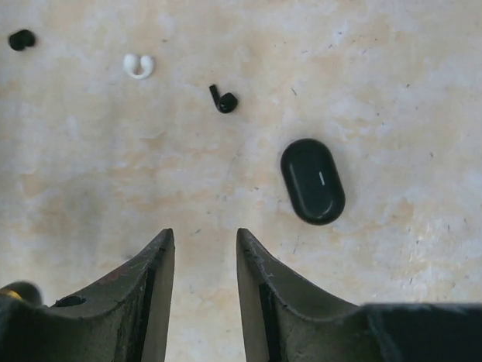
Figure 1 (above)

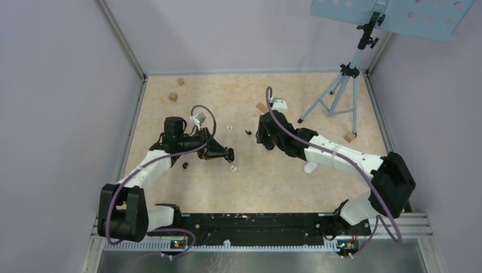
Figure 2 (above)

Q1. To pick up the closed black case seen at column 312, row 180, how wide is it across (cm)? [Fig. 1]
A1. 3.8 cm

